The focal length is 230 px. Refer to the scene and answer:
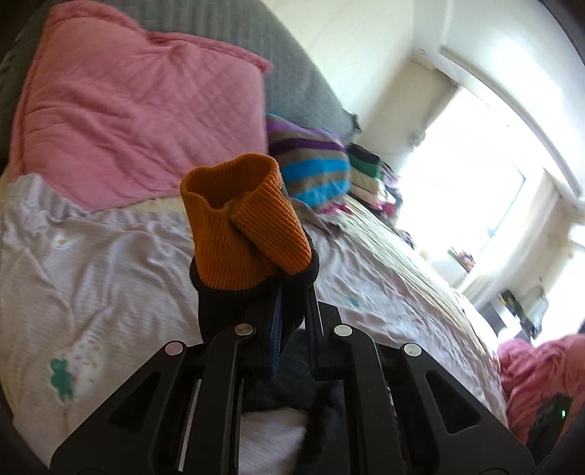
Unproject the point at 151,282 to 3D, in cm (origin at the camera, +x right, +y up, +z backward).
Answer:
(-15.9, -5.5, -21.4)

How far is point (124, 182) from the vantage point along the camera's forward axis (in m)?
0.273

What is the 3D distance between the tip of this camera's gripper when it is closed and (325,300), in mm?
284

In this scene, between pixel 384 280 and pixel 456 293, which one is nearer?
pixel 384 280

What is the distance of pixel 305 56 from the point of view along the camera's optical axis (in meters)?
0.753

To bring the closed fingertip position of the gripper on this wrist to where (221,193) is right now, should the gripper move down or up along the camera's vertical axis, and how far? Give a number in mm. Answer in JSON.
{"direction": "up", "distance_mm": 52}

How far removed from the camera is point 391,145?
8.145 ft

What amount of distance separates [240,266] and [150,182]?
344mm

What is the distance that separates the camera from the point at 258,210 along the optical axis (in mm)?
84

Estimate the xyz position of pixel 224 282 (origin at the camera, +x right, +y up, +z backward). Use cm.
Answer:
(-2.7, -2.0, -8.7)

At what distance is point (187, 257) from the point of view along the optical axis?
0.283 meters

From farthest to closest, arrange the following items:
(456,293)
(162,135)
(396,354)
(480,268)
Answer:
(480,268)
(456,293)
(162,135)
(396,354)

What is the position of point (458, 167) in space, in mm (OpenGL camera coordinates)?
(2108, 841, -2201)

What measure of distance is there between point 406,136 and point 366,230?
6.669ft

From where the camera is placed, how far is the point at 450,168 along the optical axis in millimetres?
2250

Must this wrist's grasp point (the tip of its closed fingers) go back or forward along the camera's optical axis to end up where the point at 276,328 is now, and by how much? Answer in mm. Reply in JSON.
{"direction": "back", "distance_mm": 56}

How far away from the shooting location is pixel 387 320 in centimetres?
46.1

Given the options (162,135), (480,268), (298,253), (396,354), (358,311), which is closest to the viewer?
(396,354)

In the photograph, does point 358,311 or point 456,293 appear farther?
point 456,293

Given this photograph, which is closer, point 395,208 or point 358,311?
point 358,311

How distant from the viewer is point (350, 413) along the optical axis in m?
0.044

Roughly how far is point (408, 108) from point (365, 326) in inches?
115.39

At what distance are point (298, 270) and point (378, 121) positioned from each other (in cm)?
299.9

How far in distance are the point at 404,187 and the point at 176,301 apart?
285.4 cm

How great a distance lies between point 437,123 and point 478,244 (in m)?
1.679

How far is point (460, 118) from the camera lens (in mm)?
2030

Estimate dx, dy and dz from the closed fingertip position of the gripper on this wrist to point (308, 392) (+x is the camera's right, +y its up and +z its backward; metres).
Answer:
(0.017, -0.132, -0.062)
